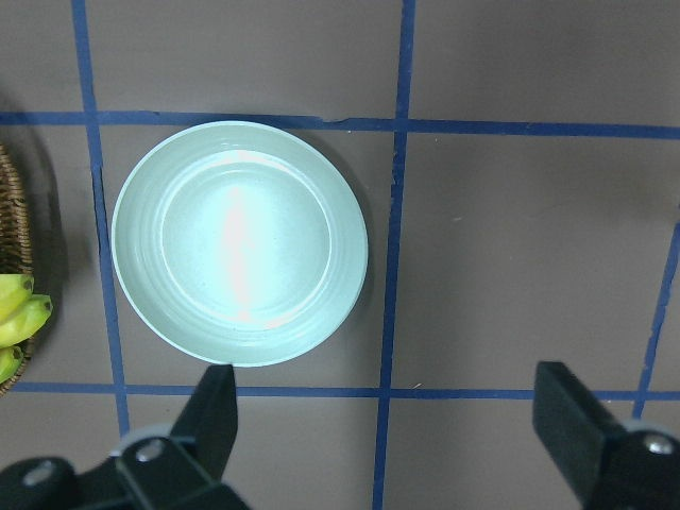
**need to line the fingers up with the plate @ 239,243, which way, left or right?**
left

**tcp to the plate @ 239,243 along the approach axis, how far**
24.9 cm

